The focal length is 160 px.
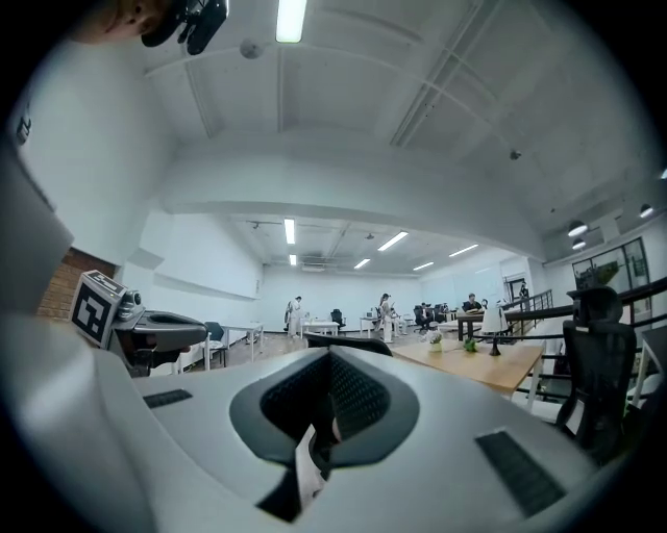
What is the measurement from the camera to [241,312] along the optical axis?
170.78 inches

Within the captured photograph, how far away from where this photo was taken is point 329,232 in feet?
14.822

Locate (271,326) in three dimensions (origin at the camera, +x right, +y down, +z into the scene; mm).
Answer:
(-2456, 2393, 5851)

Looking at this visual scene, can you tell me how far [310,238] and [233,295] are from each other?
282.1 cm

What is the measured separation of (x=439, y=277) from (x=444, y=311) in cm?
135.5

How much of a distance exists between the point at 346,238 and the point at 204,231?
3.960 meters

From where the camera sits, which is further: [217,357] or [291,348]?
[291,348]

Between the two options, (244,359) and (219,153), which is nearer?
(219,153)

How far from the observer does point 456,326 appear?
7.565 feet

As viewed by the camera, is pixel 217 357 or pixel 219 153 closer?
pixel 219 153

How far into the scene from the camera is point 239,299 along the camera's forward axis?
4.277 metres

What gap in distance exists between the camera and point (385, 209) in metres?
1.542

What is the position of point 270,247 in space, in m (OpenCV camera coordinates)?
(-2.234, -0.708, 5.391)

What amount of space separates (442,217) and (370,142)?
1.375m

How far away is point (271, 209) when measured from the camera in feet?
4.630

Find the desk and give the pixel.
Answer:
(490, 367)

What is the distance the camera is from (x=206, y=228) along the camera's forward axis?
8.140ft

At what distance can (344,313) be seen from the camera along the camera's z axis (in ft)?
20.675
